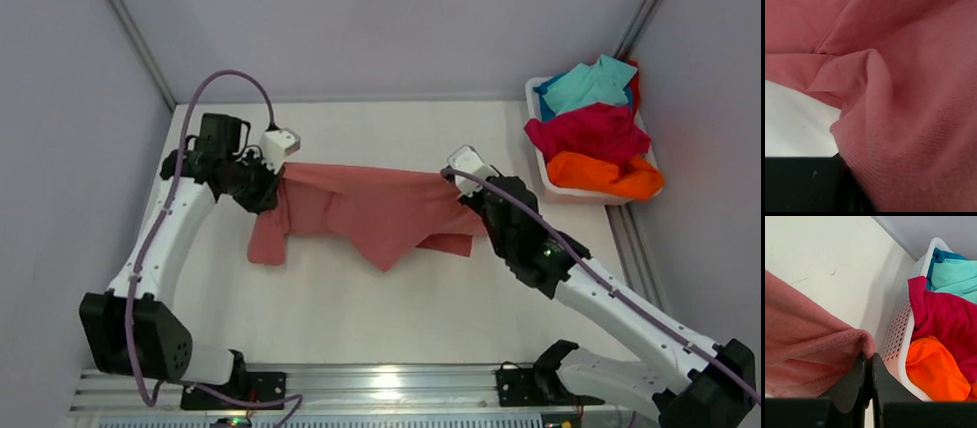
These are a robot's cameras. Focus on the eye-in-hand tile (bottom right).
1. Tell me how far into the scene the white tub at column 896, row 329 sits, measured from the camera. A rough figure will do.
Around 44 cm.
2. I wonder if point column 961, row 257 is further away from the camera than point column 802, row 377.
yes
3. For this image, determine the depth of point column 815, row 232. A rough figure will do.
It's roughly 44 cm from the lens.
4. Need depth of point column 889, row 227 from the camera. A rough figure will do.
It's 59 cm away.
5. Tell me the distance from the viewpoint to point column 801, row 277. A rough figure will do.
That's 40 cm.
